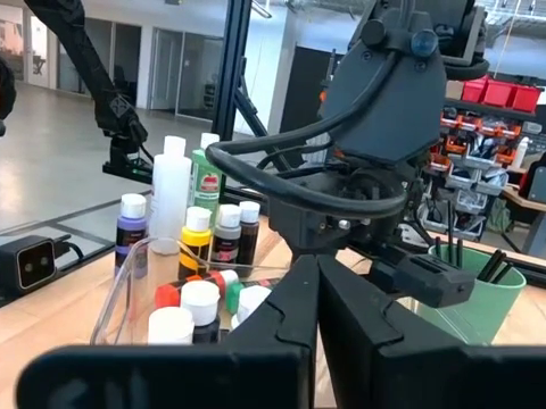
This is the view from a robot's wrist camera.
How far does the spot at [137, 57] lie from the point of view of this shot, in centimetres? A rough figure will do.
484 centimetres.
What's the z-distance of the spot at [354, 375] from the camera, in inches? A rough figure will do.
3 inches.
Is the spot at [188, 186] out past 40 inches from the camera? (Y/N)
N.
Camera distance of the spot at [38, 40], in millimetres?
4738 millimetres.
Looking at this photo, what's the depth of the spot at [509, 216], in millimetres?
3205 millimetres.
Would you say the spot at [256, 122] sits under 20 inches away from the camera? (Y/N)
N.
